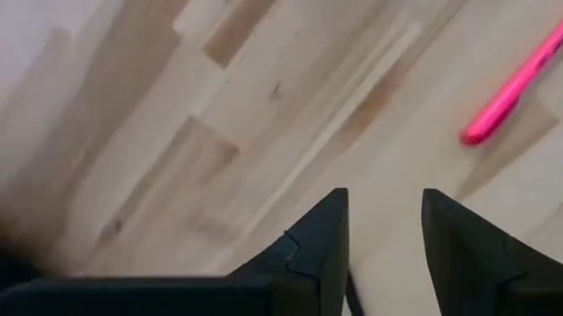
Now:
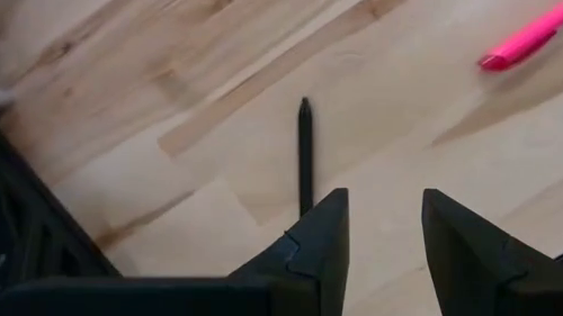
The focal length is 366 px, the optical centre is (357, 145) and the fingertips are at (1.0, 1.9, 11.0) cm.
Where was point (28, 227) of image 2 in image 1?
out of view
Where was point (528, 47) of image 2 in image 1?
[500, 115]
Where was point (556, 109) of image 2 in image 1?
[535, 156]
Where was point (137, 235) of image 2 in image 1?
out of view
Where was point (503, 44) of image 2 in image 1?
[478, 118]
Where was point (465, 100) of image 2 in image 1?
[458, 170]
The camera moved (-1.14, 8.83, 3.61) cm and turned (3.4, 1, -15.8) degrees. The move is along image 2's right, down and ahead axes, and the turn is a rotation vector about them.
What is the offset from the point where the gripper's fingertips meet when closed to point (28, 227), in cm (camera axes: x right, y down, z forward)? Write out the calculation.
Same point in image 1: out of view, so can't triangulate
Estimated depth ≈ 23.2 cm
Right of the camera ≈ -21.1 cm
Down from the camera ≈ 5.3 cm
Offset = (right, down, depth) - fingertips = (-21.1, 5.3, 23.2) - (1.0, 1.9, 11.0) = (-22.1, 3.4, 12.2) cm
Between the fingers? no
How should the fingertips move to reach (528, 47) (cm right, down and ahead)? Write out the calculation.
Same point in image 1: (500, 115)
Lens distortion: small
With the camera's turn undone = (500, 115) rotated by (-3.4, -1, 15.8) degrees = (493, 176)
Parallax in y = 176 - 47 = 129 px
Pixels from centre = 176 - 145 = 31 px
Depth = (focal length · move down - pixels from centre · move ahead) / parallax = (366 · 8.83 - 31 · 3.61) / 129 = (3231.78 - 111.91) / 129 = 3119.87 / 129 = 24.2 cm
Right of the camera = (x - centre x) · depth / focal length = (528 - 357) · 24.2 / 366 = 11.3 cm
Down from the camera = (y - centre y) · depth / focal length = (47 - 145) · 24.2 / 366 = -6.5 cm
Offset = (right, down, depth) - fingertips = (11.3, -6.5, 24.2) - (1.0, 1.9, 11.0) = (10.3, -8.4, 13.2) cm
Between the fingers? no
